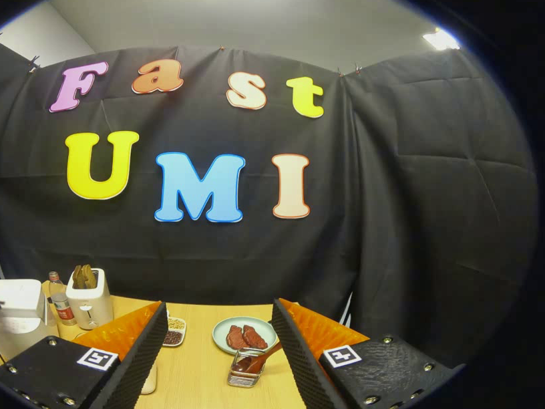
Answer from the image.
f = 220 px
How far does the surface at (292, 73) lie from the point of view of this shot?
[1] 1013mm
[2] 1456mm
[1] 1013mm

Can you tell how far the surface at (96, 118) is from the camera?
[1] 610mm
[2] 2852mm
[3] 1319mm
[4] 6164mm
[1] 610mm

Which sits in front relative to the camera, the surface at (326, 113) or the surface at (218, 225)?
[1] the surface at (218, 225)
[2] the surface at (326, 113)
[1] the surface at (218, 225)

